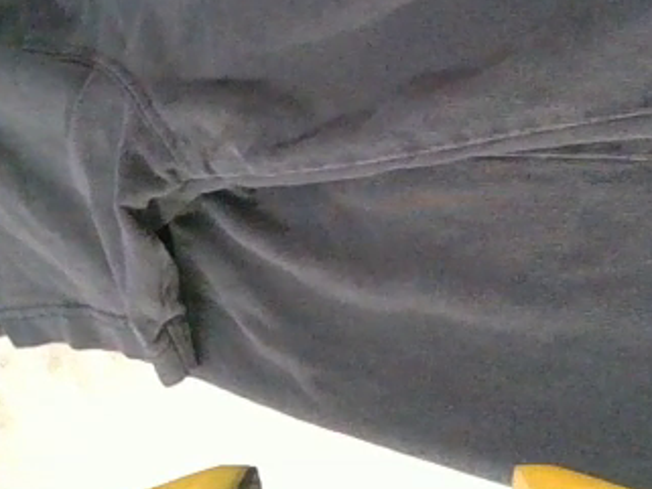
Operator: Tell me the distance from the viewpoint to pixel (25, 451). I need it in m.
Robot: 0.529 metres
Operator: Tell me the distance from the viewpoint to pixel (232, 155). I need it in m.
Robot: 0.292 metres
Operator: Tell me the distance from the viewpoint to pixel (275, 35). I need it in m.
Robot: 0.292 metres
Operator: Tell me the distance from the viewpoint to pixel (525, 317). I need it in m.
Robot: 0.232 metres
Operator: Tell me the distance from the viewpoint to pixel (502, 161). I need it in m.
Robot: 0.230 metres
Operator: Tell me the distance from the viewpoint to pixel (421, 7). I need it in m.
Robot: 0.245 metres
